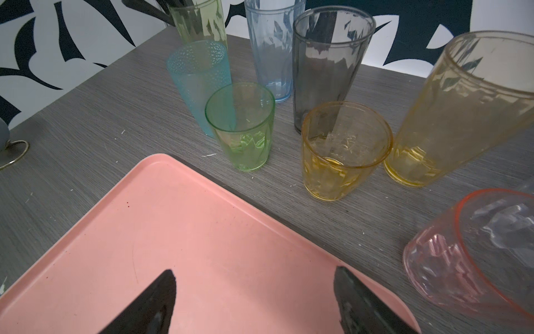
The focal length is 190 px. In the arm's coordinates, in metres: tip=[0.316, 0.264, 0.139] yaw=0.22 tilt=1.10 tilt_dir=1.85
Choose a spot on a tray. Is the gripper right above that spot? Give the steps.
Tray: pixel (254, 276)
Spot straight below the gripper: (268, 294)
Error right in the picture ≈ -0.015 m
Error up in the picture ≈ 0.016 m
Picture right, in the arm's axes = (cos(yaw), sin(yaw)) = (cos(0.22), sin(0.22)) = (0.976, 0.218)
Picture up, in the arm's axes = (-sin(yaw), cos(yaw)) = (-0.218, 0.976)
Move = error right × picture right + error up × picture up = -0.015 × (0.976, 0.218) + 0.016 × (-0.218, 0.976) = (-0.018, 0.012) m
Target = tip + move = (0.316, 0.264) + (-0.018, 0.012) = (0.298, 0.276) m
Length of the move = √((-0.018)² + 0.012²) = 0.022 m
Lined up (within 0.02 m)? 0.022 ≥ 0.02, so no
